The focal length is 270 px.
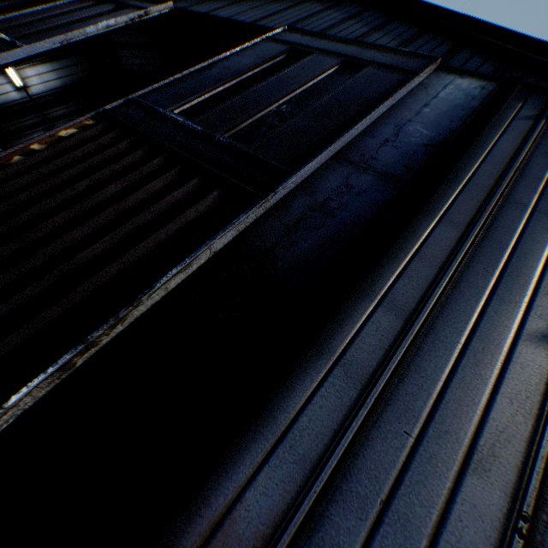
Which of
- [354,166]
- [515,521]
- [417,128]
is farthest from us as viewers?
[417,128]

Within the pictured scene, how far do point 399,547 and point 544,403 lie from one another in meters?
1.81

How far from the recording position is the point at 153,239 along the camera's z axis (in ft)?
12.0

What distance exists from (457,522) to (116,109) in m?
8.08

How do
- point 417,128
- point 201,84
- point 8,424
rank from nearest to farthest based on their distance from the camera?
point 8,424
point 417,128
point 201,84

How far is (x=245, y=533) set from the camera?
2.10 meters

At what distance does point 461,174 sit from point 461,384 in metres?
3.38

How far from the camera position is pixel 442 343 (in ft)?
9.34

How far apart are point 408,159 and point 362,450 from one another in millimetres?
4369

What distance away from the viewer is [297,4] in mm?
10352

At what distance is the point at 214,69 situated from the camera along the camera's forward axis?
22.2 feet

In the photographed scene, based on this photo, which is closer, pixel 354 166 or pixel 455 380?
pixel 455 380

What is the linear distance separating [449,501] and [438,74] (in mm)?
8040

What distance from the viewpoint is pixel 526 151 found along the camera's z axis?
4.62 m

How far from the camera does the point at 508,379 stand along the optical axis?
262cm

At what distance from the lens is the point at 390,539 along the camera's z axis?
6.70 ft

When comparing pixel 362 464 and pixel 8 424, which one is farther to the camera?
pixel 8 424

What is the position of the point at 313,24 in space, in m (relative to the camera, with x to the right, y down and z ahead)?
(1.30, -8.14, 8.94)

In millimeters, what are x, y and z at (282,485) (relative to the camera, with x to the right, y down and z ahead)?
(74, 1740, 2250)

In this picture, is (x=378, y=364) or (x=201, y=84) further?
(x=201, y=84)

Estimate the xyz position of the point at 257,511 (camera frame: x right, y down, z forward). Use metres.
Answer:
(-0.13, 1.88, 2.17)

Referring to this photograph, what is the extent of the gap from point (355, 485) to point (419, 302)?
193cm

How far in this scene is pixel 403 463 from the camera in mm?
2295
